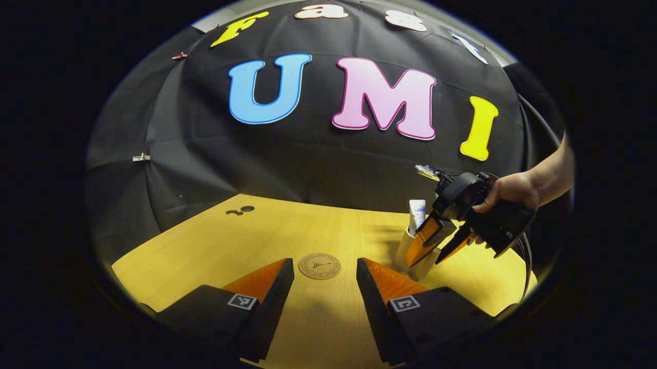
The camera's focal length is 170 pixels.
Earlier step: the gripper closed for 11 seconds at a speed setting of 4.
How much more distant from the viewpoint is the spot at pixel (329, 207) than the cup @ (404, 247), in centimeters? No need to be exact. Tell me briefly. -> Something like 33 cm.
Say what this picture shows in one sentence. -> A gripper's jaws reach over a wooden table while a hand holds a second gripper by a cup, in front of a black cloth with colorful letters.
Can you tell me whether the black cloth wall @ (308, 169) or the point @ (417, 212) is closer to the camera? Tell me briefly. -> Closer: the point @ (417, 212)
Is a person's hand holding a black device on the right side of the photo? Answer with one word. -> Yes
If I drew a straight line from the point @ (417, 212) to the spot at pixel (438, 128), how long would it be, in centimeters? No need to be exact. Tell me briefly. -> Roughly 39 cm.
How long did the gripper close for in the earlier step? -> The gripper closed for 11 seconds.
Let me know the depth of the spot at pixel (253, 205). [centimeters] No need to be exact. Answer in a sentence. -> The camera is 56 cm from the spot at pixel (253, 205).
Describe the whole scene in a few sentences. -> A fisheye view shows a light wooden table with a round brown disc on it and a light-colored cup holding something white near the right. Two black gripper jaws with orange inner faces reach in from the bottom, and a hand on the right holds another black and orange gripper. Behind the table, a black cloth carries colorful letters spelling "Fast UMI".
